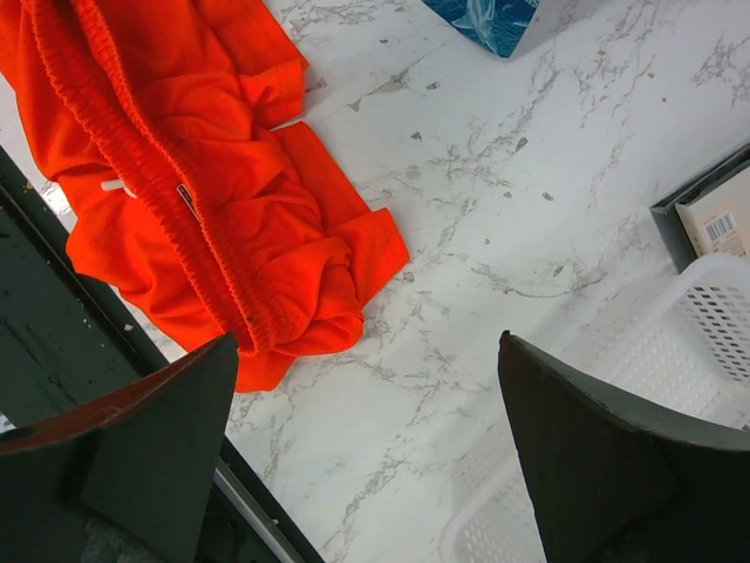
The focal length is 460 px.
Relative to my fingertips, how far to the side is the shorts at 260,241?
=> left: 88 mm
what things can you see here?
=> orange-red clothing, white basket, box, blue package, gripper fingers
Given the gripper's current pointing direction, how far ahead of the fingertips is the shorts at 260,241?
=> approximately 188 mm
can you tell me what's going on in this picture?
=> a gripper with two dark fingers is over a white marble-patterned surface with a crumpled orange-red garment on the left and a white plastic basket on the right.
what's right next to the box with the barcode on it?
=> a white plastic basket
